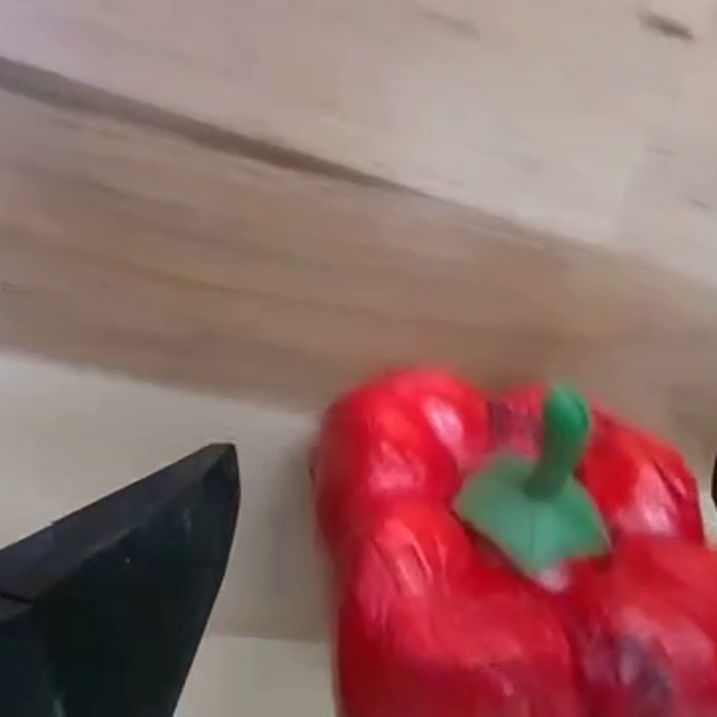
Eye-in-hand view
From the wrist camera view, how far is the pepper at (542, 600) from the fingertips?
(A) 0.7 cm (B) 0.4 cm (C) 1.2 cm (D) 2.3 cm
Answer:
D
